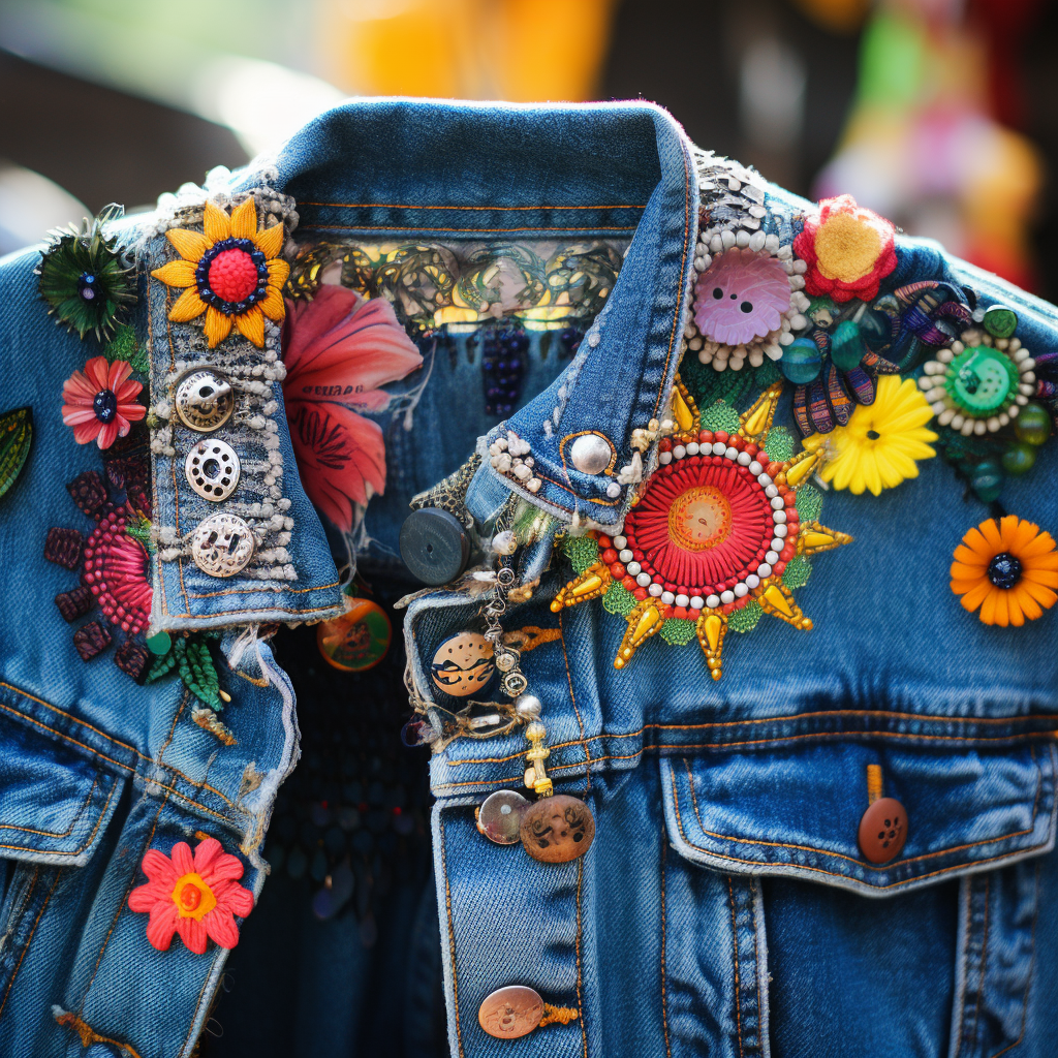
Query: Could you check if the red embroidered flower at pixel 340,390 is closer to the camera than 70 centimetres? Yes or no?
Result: Yes
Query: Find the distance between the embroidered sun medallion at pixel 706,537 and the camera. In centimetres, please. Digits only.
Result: 36.5
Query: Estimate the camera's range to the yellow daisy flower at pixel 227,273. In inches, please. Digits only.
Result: 13.6
